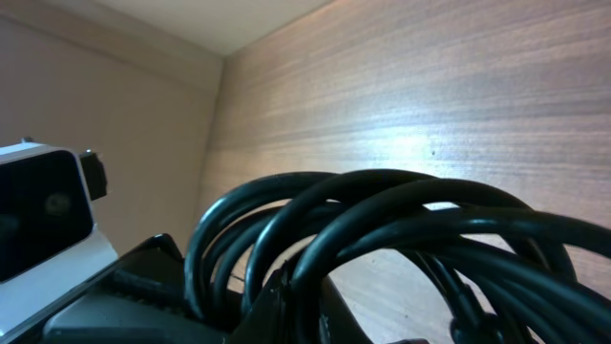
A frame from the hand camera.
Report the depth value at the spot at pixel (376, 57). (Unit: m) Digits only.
0.440

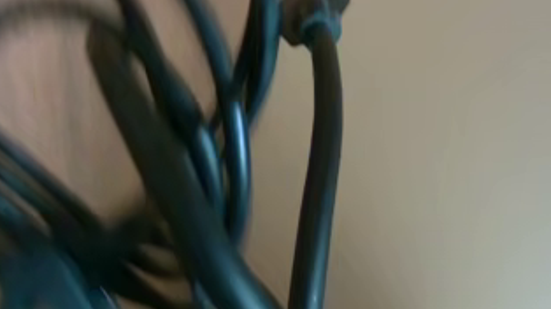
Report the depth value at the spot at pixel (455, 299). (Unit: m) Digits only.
0.597

